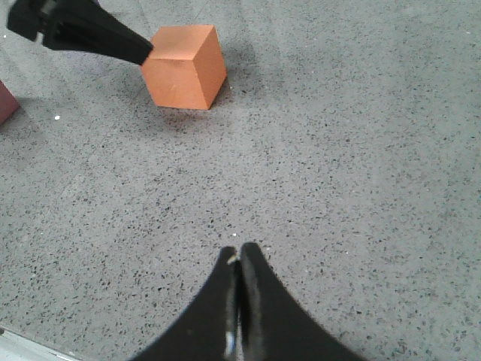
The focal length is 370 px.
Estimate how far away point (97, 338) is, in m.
0.24
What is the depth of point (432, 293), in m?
0.22
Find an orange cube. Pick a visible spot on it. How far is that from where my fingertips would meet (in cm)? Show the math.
Where the fingertips would meet: pixel (247, 273), depth ≈ 11.7 cm
Orange cube: pixel (184, 71), depth ≈ 34.8 cm
Forward = object depth - fingertip depth = 34.8 - 11.7 = 23.1 cm
Right of the fingertips ≈ -5.3 cm
Down from the fingertips ≈ -12.6 cm
Straight-line distance = √(forward² + right² + down²) = √(23.1² + (-5.3)² + (-12.6)²) = 26.8 cm
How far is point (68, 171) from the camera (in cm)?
35.7
